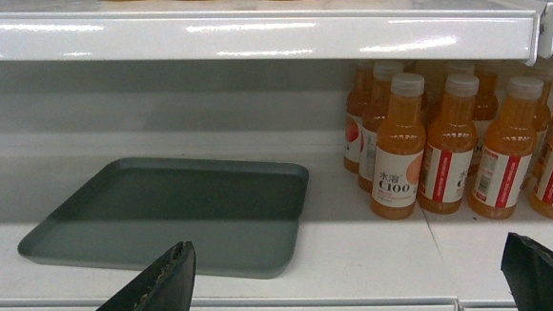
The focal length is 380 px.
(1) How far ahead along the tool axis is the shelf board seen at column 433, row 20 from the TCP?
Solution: About 219 mm.
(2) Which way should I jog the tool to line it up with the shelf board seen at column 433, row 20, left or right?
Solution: Right.
